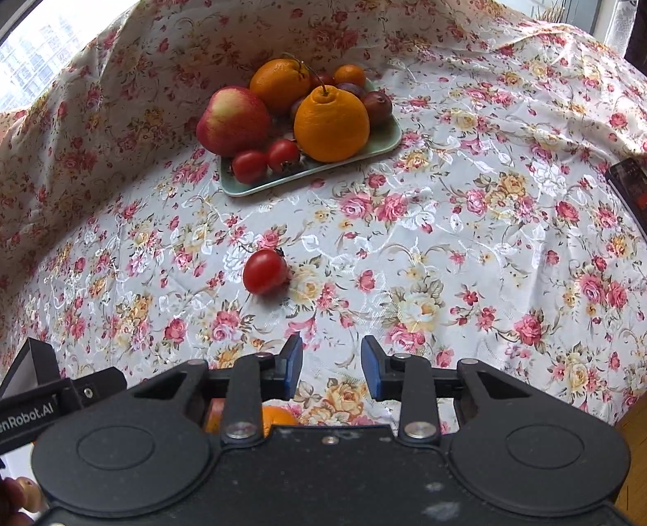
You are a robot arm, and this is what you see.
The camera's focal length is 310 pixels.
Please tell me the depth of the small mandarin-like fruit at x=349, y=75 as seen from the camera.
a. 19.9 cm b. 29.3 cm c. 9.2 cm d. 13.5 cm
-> b.
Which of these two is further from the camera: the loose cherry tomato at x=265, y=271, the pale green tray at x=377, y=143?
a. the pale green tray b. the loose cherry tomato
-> a.
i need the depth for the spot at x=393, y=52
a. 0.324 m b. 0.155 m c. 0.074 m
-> a.
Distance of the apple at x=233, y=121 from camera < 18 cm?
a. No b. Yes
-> a.
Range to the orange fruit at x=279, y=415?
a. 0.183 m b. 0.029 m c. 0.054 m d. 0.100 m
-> a.
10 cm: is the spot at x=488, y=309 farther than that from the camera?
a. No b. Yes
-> b.
